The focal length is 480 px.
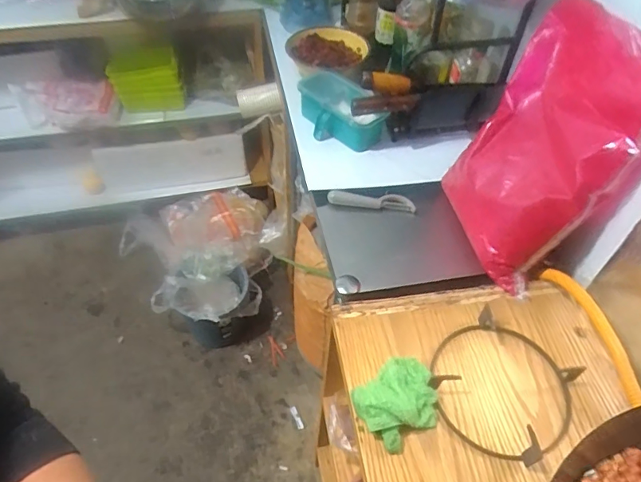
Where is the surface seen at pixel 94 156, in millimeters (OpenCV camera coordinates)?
(-778, -292, 1651)

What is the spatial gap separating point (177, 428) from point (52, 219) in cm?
93.6

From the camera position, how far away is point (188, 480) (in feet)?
4.269

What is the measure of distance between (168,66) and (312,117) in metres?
0.616

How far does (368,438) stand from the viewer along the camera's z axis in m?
0.607

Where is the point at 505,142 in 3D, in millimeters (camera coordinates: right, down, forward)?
(296, -157, 766)

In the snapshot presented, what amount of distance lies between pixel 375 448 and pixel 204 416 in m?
0.975

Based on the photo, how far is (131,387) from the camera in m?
1.478

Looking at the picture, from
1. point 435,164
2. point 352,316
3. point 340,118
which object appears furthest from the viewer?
point 435,164

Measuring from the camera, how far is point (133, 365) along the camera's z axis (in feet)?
5.014

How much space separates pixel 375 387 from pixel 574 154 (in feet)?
1.321

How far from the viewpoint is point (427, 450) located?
60.4cm

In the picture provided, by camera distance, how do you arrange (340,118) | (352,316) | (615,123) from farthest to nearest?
(340,118)
(352,316)
(615,123)

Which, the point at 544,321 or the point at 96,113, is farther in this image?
the point at 96,113

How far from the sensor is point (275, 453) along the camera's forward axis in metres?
1.362

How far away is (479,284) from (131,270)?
1306mm

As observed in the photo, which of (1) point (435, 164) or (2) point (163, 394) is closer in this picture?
(1) point (435, 164)

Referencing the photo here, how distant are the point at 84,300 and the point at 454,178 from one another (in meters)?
1.344

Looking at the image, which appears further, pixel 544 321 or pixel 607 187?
pixel 544 321

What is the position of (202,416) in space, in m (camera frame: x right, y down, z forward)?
(-0.356, 0.528, 1.441)

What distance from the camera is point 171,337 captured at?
1575 mm

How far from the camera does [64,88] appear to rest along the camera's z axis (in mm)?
1405

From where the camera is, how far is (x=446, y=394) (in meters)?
0.644
